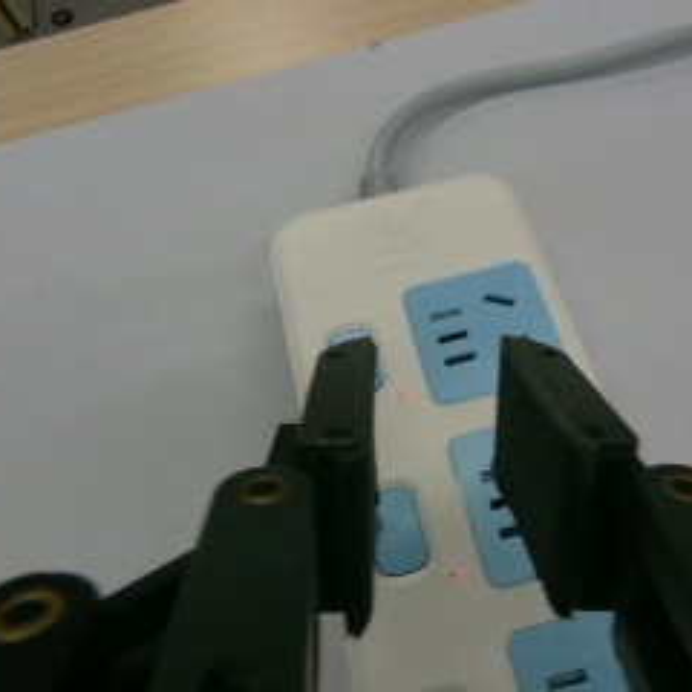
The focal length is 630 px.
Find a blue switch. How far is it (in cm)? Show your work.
Pixel: (402, 557)
Opposite edges: (402, 488), (402, 575)
Span in pixels = 575 - 488 = 87 px
Real span ~ 1.8 cm
Distance = focal length * real span / span in pixels = 630 * 1.8 / 87 = 13.0 cm
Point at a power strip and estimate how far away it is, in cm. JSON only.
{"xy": [410, 266], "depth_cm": 16.5}
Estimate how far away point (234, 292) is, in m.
0.201
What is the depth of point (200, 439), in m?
0.179
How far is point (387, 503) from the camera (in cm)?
13.8
